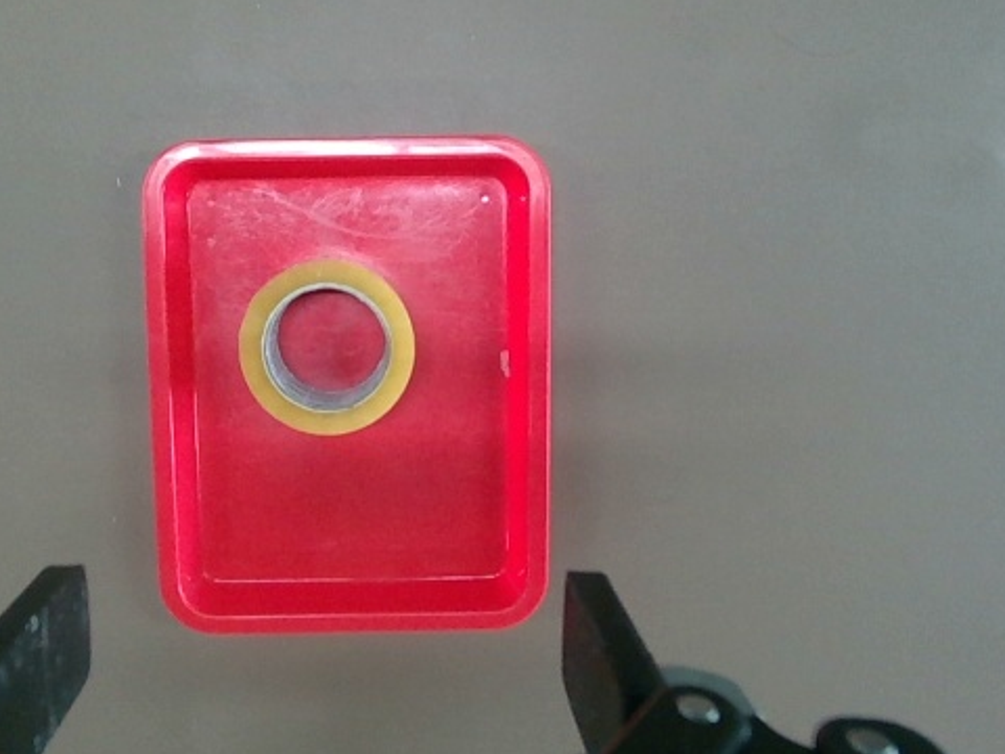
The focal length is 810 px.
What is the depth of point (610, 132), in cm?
55.2
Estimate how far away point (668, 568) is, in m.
0.58
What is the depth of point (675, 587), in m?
0.58
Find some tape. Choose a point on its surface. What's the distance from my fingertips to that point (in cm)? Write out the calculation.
Where the fingertips would meet: pixel (335, 591), depth ≈ 16.4 cm
Tape: pixel (310, 409), depth ≈ 52.8 cm
Forward = object depth − fingertip depth = 52.8 − 16.4 = 36.4 cm
Right of the fingertips ≈ -4.0 cm
Down from the fingertips ≈ 1.4 cm
Distance = √(forward² + right² + down²) = √(36.4² + (-4.0)² + 1.4²) = 36.6 cm
